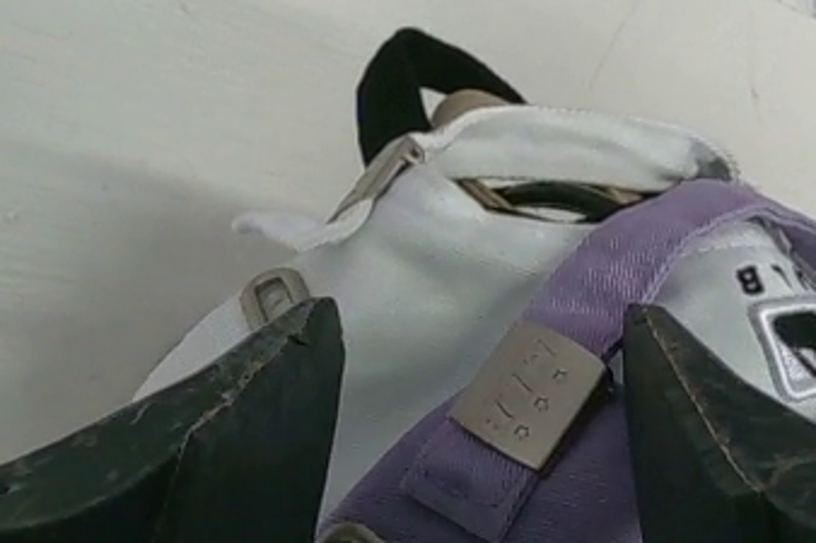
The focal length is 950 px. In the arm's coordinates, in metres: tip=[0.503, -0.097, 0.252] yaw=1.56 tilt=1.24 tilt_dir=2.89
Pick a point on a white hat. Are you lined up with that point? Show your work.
White hat: at (392, 295)
Spot straight below the gripper: (410, 342)
Gap right in the image ≈ -0.002 m
Gap up in the image ≈ 0.008 m
Image right, in the arm's axes = (cos(yaw), sin(yaw)) = (cos(1.56), sin(1.56)) = (0.011, 1.000)
Image up, in the arm's axes = (-sin(yaw), cos(yaw)) = (-1.000, 0.011)
Move = gap right × image right + gap up × image up = -0.002 × (0.011, 1.000) + 0.008 × (-1.000, 0.011) = (-0.008, -0.002) m
New position = tip + move = (0.503, -0.097) + (-0.008, -0.002) = (0.495, -0.099) m
Distance to move = √((-0.008)² + (-0.002)²) = 0.008 m
Lined up (within 0.02 m)? 0.008 < 0.02, so yes
